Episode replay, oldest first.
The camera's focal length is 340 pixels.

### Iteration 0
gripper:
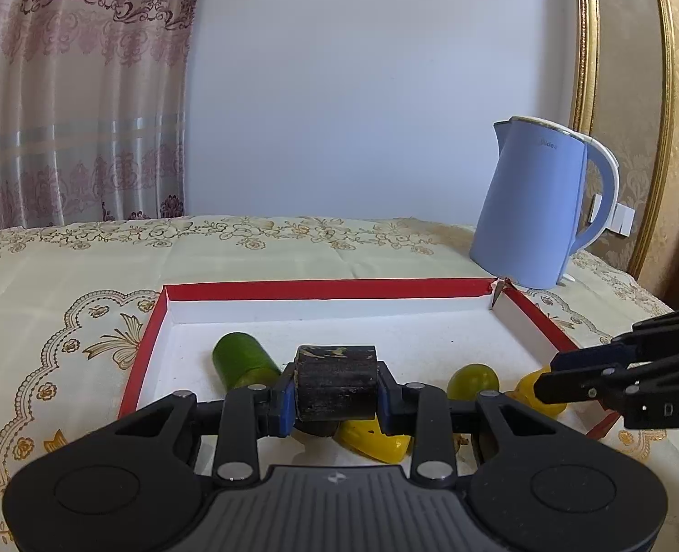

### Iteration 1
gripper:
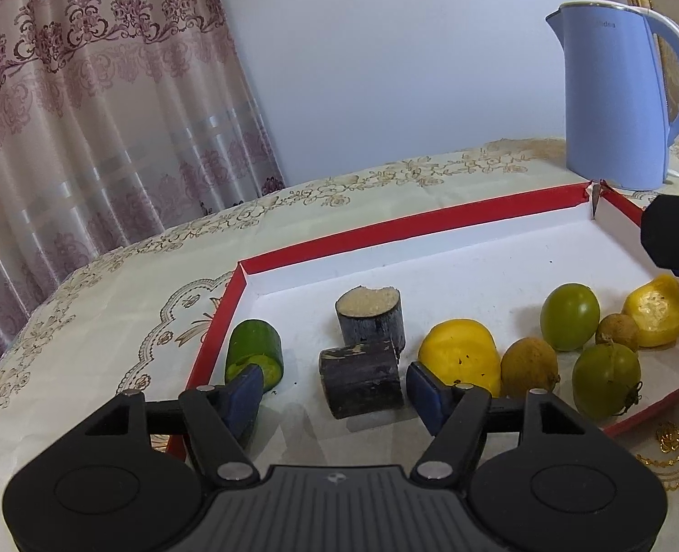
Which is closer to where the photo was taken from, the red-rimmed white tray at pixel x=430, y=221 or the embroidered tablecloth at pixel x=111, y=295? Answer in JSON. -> {"answer": "red-rimmed white tray"}
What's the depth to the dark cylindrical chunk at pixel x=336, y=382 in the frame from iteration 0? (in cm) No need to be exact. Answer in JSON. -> {"answer_cm": 13}
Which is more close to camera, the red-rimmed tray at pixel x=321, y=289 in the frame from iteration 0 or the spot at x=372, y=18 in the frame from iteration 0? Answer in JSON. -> {"answer": "red-rimmed tray at pixel x=321, y=289 in the frame from iteration 0"}
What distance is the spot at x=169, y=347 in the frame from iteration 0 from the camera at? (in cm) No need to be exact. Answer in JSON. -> {"answer_cm": 23}
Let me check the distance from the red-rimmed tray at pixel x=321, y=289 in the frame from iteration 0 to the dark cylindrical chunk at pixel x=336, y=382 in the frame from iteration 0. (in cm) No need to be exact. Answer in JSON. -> {"answer_cm": 16}
